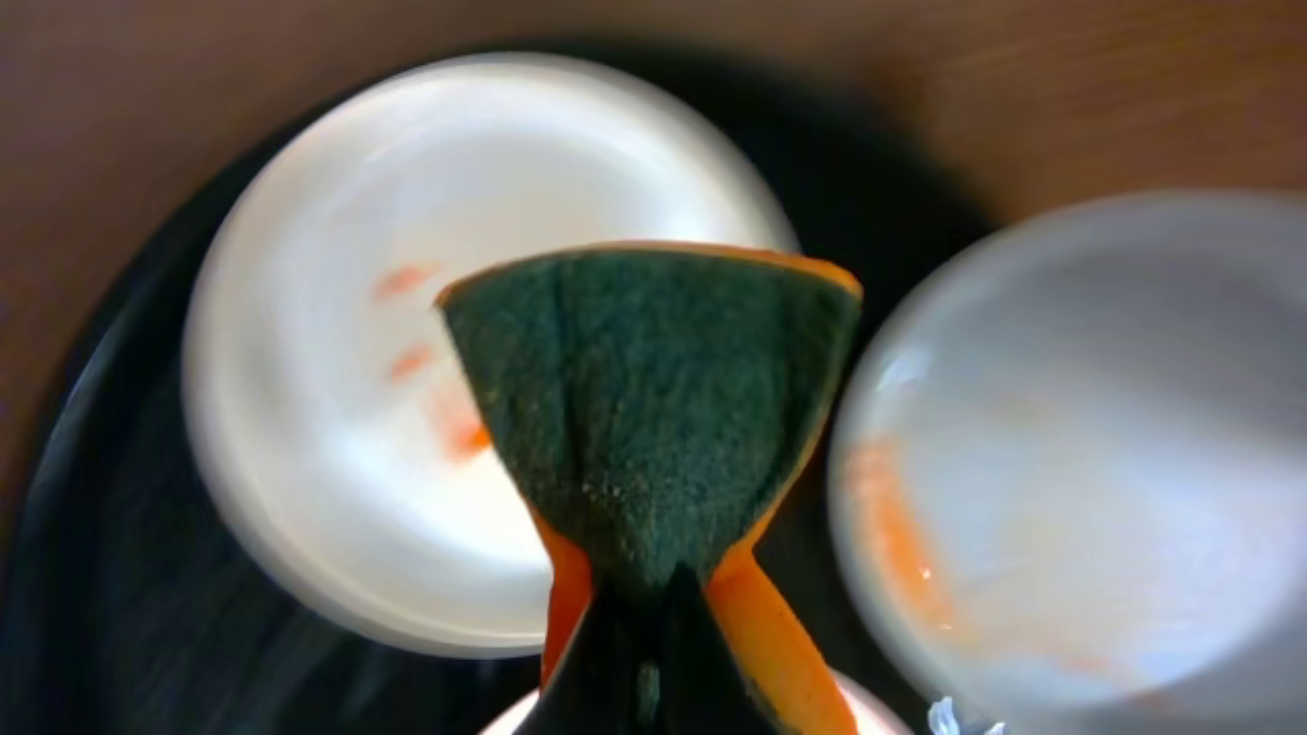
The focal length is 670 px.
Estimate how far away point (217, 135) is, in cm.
22.9
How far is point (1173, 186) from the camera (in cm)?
30.1
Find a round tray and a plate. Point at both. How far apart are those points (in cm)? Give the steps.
Round tray: pixel (160, 644), depth: about 19.8 cm
Plate: pixel (505, 156), depth: about 23.4 cm
Offset across the image: about 18.5 cm
Depth offset = 23.4 - 19.8 = 3.6 cm
Straight-line distance = sqrt(offset across the image^2 + depth offset^2) = sqrt(18.5^2 + 3.6^2) = 18.8 cm
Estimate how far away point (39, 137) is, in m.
0.22
